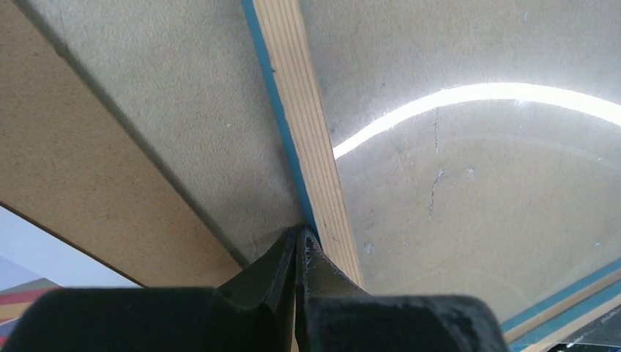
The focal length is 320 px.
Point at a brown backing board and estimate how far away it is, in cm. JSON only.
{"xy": [85, 185], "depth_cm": 11.0}
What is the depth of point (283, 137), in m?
0.130
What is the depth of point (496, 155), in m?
0.177
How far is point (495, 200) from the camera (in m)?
0.190
